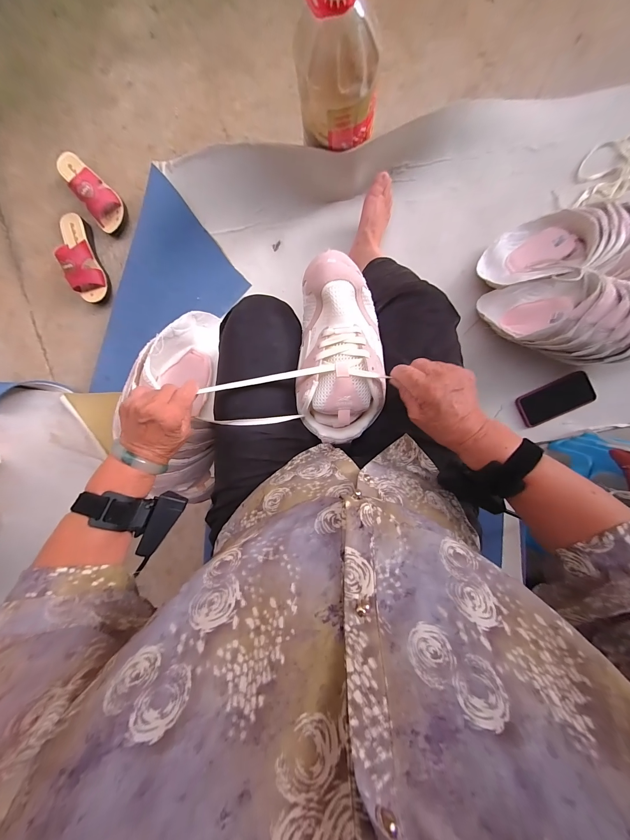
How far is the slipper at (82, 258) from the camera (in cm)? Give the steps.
Opposite edges: (64, 214), (98, 304)
Physical span parallel to the image plane: about 24.8 cm
Span in pixels = sqrt((98 - 64)^2 + (304 - 214)^2) = 96 px
Focal length: about 290 px
Depth = focal length * physical span / span in pixels = 290 * 24.8 / 96 = 74.9 cm
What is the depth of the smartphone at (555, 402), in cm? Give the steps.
Opposite edges: (520, 415), (591, 383)
Physical span parallel to the image plane: about 19.2 cm
Span in pixels = sqrt((591 - 520)^2 + (415 - 383)^2) = 78 px
Depth = focal length * physical span / span in pixels = 290 * 19.2 / 78 = 71.4 cm
